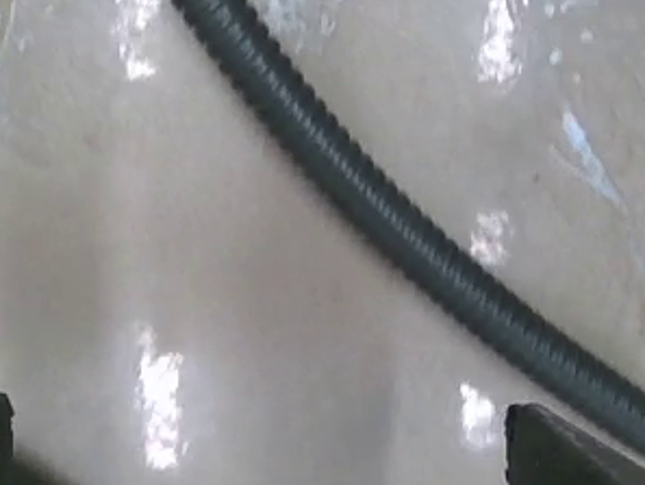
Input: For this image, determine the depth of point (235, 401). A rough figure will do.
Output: 20 centimeters.
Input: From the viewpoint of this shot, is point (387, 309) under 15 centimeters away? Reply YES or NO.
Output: NO.
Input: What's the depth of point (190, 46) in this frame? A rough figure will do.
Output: 18 centimeters.
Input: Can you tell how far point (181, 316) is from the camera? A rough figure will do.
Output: 20 centimeters.
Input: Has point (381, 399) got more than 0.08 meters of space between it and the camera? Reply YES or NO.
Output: YES.
